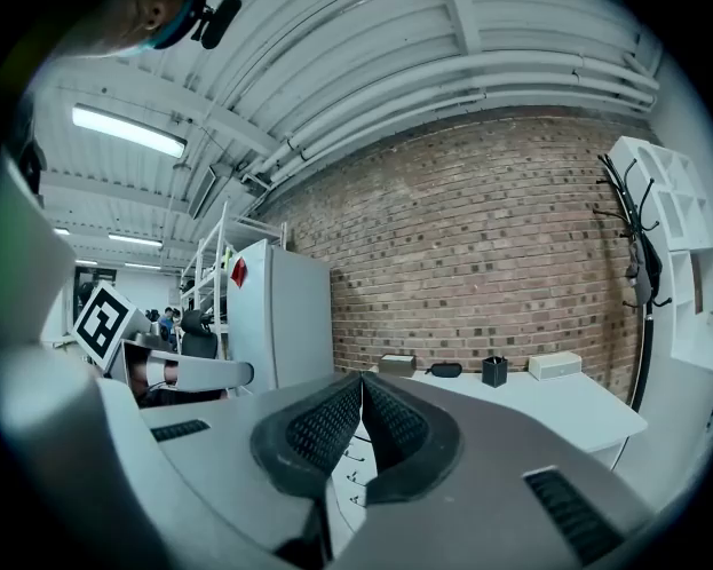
Tell me the distance from the viewpoint to the spot at pixel (482,324).
Options: 0.80 m | 0.38 m
0.80 m
Along the viewing direction, how far away is the spot at pixel (412,332)?
Options: 2.94 m | 1.00 m | 2.05 m | 1.43 m
1.00 m
Depth reading at the spot at pixel (306,188)?
Options: 2.73 m | 4.60 m | 1.62 m | 0.97 m
1.62 m
What's the distance to the spot at pixel (266,243) from the camera position?
Options: 1.48 m | 0.82 m | 0.45 m
0.82 m
How far away from the viewer does the spot at pixel (421,197) sit?
Options: 0.28 m | 1.02 m | 0.53 m
1.02 m
